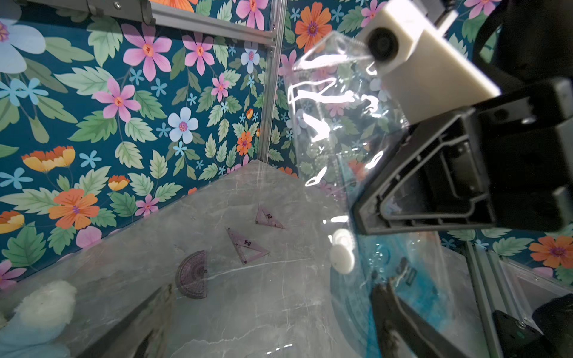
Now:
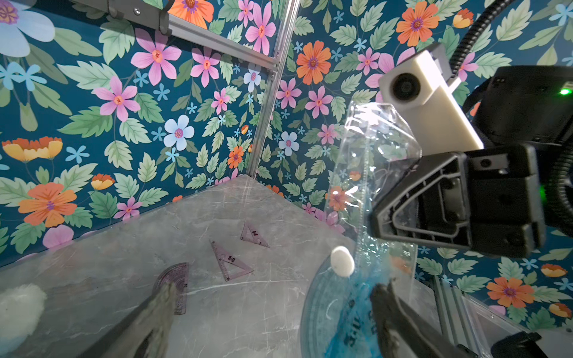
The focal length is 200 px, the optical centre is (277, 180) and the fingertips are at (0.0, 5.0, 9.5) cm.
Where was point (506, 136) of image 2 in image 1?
[540, 67]
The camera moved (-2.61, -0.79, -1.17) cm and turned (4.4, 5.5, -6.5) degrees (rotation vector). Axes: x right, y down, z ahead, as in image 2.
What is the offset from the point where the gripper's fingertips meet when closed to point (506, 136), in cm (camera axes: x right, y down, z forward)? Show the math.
Same point in image 1: (540, 67)
Lens distortion: small, but non-square pixels can throw off triangulation
Estimated depth ≈ 16.5 cm
Right of the camera ≈ 19.0 cm
Down from the camera ≈ -3.4 cm
Offset = (right, down, depth) − fingertips = (19.0, -3.4, 16.5) − (0.0, 5.0, 9.5) = (19.0, -8.4, 7.0) cm
Is that point where the fingertips would close? no
